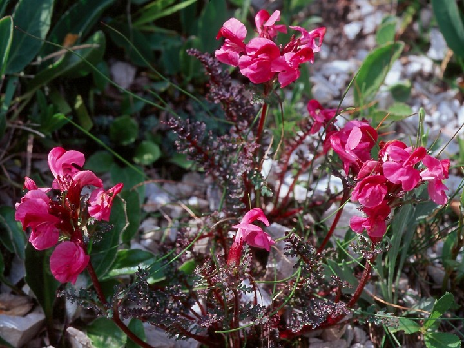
camera range to the flower stem at (115, 309)	33.7 cm
gripper opening for the flower cluster at (381, 171)	3.7 cm
closest to lens, the green leaf at (41, 280) or the flower cluster at (381, 171)	The flower cluster
the white rock at (437, 45) maximum length	2.1 cm
object width the green leaf at (41, 280)	1.2 cm
